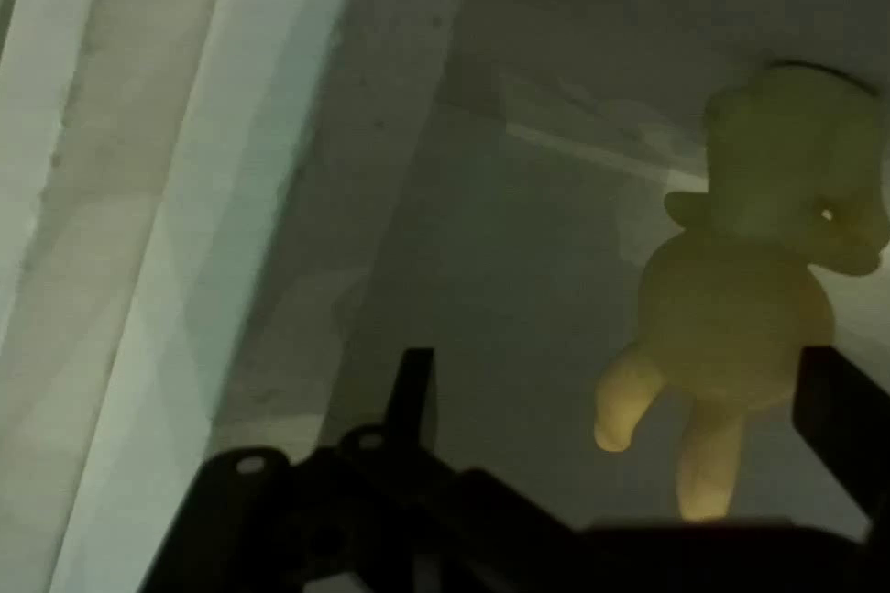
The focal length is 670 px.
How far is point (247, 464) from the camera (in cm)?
10.5
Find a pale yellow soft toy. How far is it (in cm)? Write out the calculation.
Pixel: (790, 214)
Endpoints: (687, 426), (841, 75)
Size in the image = √((841 - 687)² + (426 - 75)²) = 383 px
Physical size ≈ 10.1 cm
Distance from the camera = focal length · physical size / size in the image = 670 · 10.1 / 383 = 17.7 cm
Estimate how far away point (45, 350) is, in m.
0.146
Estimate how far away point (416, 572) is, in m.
0.098
